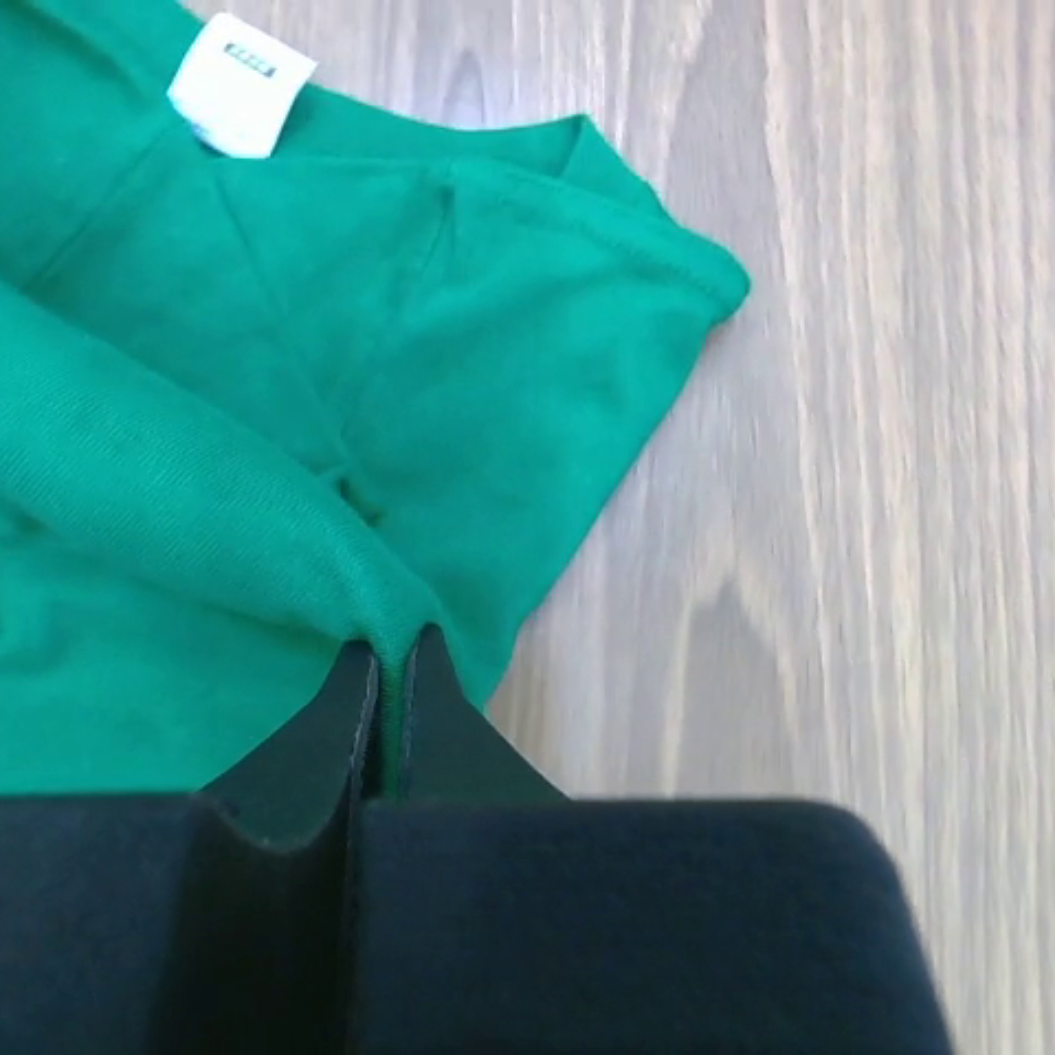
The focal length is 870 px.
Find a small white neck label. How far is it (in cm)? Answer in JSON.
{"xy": [236, 86], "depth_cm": 21.6}
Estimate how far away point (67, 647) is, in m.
0.186
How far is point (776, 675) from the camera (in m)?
0.215
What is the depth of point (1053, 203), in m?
0.225
